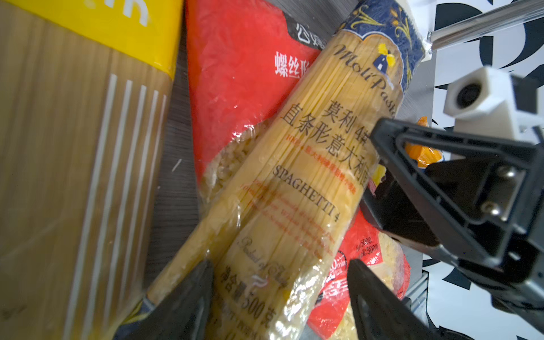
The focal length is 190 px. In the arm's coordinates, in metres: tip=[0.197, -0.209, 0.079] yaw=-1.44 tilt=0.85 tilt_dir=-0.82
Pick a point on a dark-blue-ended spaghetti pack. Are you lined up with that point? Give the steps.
Dark-blue-ended spaghetti pack: at (309, 176)
Spot straight below the gripper: (277, 271)
Gap right in the image ≈ 0.019 m
Gap up in the image ≈ 0.044 m
Image right, in the arm's axes = (cos(yaw), sin(yaw)) = (cos(-1.44), sin(-1.44)) = (0.130, -0.991)
Image up, in the arm's axes = (-sin(yaw), cos(yaw)) = (0.991, 0.130)
Move = gap right × image right + gap up × image up = 0.019 × (0.130, -0.991) + 0.044 × (0.991, 0.130) = (0.046, -0.013) m
Goal = tip + move = (0.197, -0.209) + (0.046, -0.013) = (0.243, -0.222) m
Distance to move = √(0.046² + (-0.013)²) = 0.048 m
Lined up (within 0.02 m)? 0.048 ≥ 0.02, so no
